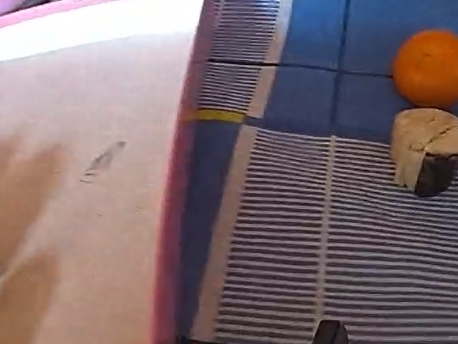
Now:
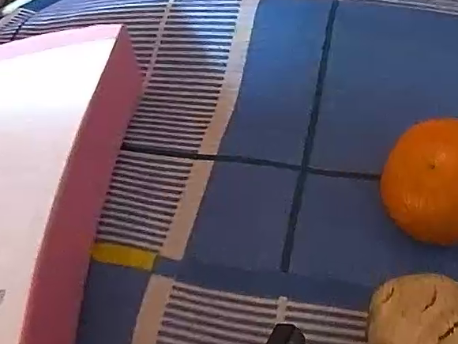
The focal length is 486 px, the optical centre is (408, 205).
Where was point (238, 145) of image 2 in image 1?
[292, 58]
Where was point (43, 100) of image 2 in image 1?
[143, 29]
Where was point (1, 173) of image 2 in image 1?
[107, 78]
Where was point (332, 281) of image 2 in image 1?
[365, 127]
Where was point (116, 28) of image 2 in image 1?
out of view
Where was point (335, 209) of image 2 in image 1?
[363, 91]
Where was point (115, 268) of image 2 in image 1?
[214, 122]
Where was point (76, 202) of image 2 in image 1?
[195, 74]
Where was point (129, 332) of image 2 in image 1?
[228, 156]
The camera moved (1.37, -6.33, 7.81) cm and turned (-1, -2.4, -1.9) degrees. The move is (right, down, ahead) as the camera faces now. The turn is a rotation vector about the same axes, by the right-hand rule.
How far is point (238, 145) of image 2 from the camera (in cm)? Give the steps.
In image 1: (292, 58)
Lens distortion: too large to triangulate
Depth ≈ 16.9 cm
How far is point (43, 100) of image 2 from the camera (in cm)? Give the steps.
In image 1: (143, 29)
Lens distortion: too large to triangulate
Depth ≈ 16.0 cm
